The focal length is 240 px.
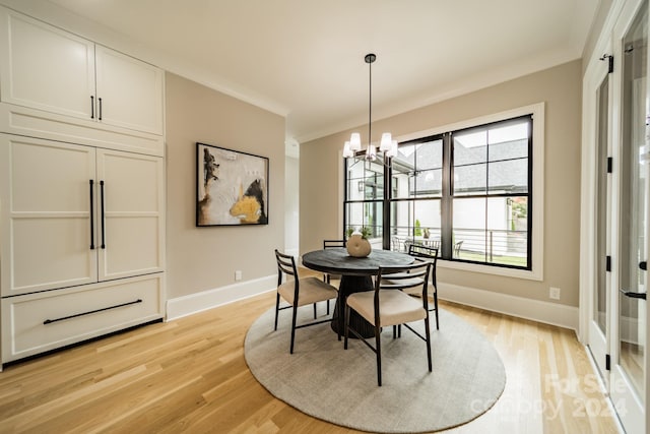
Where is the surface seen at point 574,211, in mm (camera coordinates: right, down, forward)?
(2547, -52, 2457)

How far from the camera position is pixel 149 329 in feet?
8.13

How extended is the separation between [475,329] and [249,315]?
95.8 inches

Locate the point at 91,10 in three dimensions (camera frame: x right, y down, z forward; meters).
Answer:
(-2.00, -1.77, 2.06)

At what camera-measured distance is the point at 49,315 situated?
2.02 metres

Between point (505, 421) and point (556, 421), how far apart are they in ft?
0.94

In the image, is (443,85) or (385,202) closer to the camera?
(443,85)

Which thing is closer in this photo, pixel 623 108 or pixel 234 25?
pixel 623 108

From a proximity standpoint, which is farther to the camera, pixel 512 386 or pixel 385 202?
pixel 385 202

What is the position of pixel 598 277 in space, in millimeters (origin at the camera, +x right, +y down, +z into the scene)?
(2218, 494, 1949)

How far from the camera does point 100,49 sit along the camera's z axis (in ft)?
7.34

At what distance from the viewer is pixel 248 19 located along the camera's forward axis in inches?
83.8

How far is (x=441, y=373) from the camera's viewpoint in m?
1.77

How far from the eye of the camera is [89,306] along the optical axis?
7.25ft

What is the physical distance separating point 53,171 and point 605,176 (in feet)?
14.6

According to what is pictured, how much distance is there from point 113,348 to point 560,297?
4.37 meters

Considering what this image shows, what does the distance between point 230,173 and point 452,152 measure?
302 cm

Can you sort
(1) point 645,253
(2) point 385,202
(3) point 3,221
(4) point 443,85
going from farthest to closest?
(2) point 385,202, (4) point 443,85, (3) point 3,221, (1) point 645,253

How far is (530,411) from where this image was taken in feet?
4.68

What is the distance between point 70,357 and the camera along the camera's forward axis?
2.00 metres

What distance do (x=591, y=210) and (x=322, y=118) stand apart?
3663 mm

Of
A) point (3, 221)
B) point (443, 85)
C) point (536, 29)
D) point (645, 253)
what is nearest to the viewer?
point (645, 253)

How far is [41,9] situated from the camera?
6.41 feet
